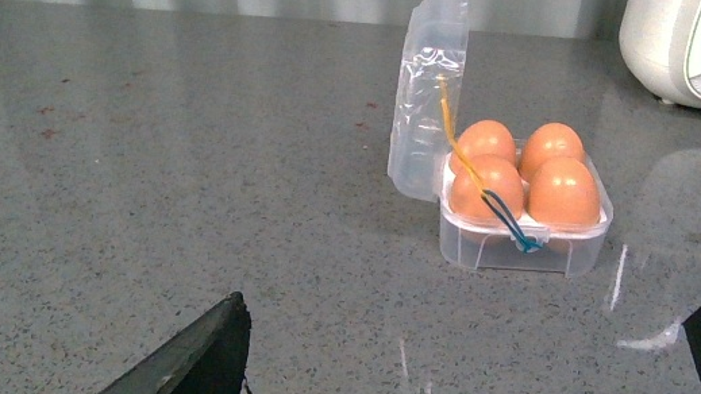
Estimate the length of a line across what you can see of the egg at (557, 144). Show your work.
Actual size: about 3.8 cm
Opposite edges: (522, 159), (578, 136)
Size in the image = sqrt((578 - 522)^2 + (159 - 136)^2) = 61 px
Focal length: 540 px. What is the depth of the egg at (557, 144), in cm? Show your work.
Distance from the camera = focal length * actual size / size in the image = 540 * 3.8 / 61 = 33.6 cm
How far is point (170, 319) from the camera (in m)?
0.273
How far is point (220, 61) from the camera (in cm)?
60.6
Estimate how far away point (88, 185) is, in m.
0.376
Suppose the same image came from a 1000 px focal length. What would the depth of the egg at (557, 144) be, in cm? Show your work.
Distance from the camera = focal length * actual size / size in the image = 1000 * 3.8 / 61 = 62.3 cm
